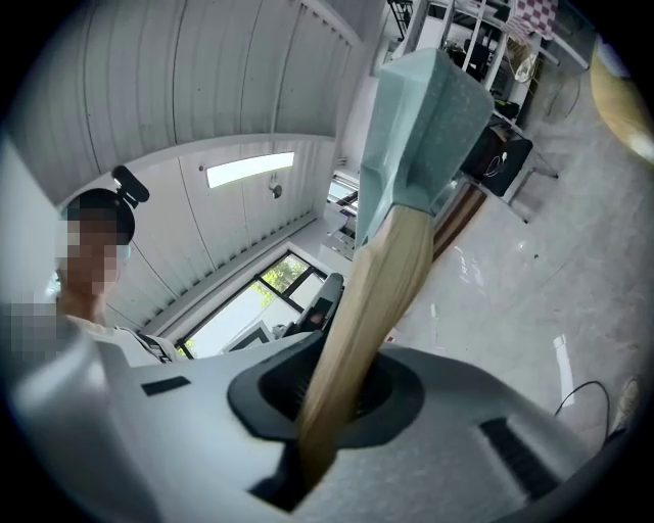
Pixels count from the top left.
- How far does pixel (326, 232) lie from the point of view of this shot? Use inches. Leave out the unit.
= 147.7
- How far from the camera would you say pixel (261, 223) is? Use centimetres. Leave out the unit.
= 261.2
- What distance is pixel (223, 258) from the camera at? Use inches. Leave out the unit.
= 87.5
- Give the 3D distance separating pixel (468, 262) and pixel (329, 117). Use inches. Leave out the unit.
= 131.8
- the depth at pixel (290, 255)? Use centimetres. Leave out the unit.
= 336.6
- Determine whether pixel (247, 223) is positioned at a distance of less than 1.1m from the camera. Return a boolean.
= False
